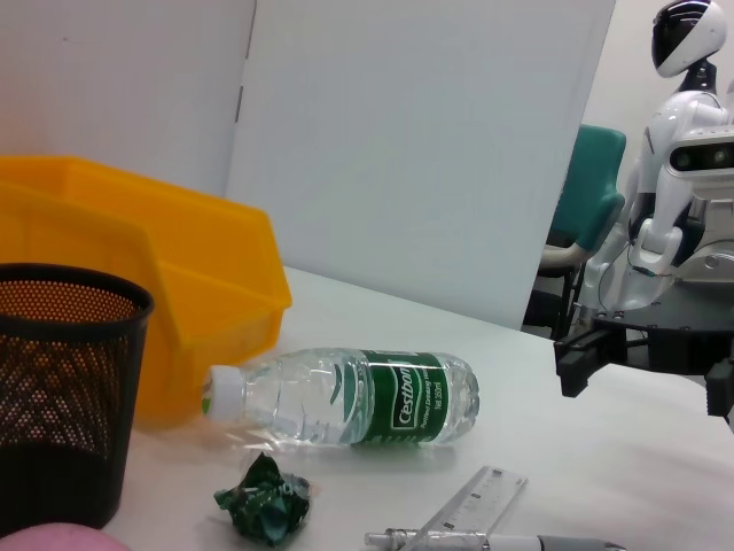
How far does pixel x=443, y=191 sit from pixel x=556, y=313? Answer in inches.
~54.9 inches
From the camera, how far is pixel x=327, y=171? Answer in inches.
About 32.7 inches.
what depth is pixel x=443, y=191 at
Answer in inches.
It's roughly 31.5 inches from the lens.
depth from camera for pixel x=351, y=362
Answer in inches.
16.5 inches.
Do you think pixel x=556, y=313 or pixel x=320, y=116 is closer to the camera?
It's pixel x=320, y=116.
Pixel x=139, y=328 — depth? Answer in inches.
Close to 11.9 inches.
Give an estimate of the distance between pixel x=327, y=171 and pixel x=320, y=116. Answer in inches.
Estimated: 2.5 inches.
